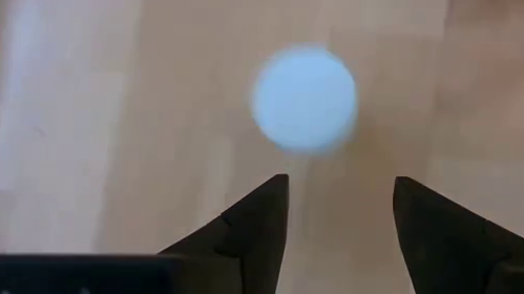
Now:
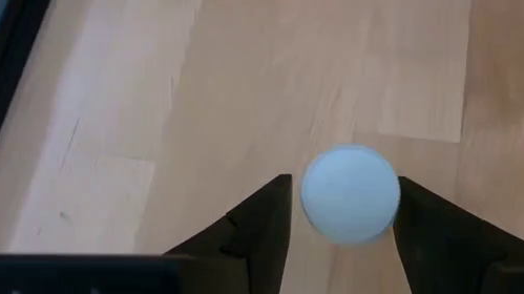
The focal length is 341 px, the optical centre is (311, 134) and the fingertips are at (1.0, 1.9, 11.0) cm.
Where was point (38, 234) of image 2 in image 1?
[11, 152]
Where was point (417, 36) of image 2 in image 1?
out of view
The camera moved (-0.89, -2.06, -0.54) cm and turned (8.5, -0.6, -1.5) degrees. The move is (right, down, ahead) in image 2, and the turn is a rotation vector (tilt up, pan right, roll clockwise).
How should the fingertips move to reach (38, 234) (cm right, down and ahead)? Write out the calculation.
In image 1: (11, 152)
Lens distortion: small
Corrected for the turn = (11, 152) rotated by (-8.5, 0.6, 1.5) degrees = (11, 195)
Parallax in y = 195 − 234 = -39 px
Pixels from centre = 195 − 134 = 61 px
Depth = (focal length × move down − pixels from centre × move ahead) / parallax = (341 × (-2.06) − 61 × (-0.54)) / (-39) = (-702.46 − (-32.94)) / (-39) = -669.52 / (-39) = 17.2 cm
Right of the camera ≈ -14.0 cm
Down from the camera ≈ 5.1 cm
Offset = (right, down, depth) − fingertips = (-14.0, 5.1, 17.2) − (1.0, 1.9, 11.0) = (-15.0, 3.2, 6.2) cm
Is that point where the fingertips would close? no
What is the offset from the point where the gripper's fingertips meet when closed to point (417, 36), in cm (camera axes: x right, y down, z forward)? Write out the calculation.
In image 1: out of view, so can't triangulate
Depth ≈ 16.5 cm
Right of the camera = (x − centre x) × depth / focal length = (417 − 311) × 16.5 / 341 = 5.1 cm
Down from the camera = (y − centre y) × depth / focal length = (36 − 134) × 16.5 / 341 = -4.7 cm
Offset = (right, down, depth) − fingertips = (5.1, -4.7, 16.5) − (1.0, 1.9, 11.0) = (4.1, -6.6, 5.5) cm
Is that point where the fingertips would close? no
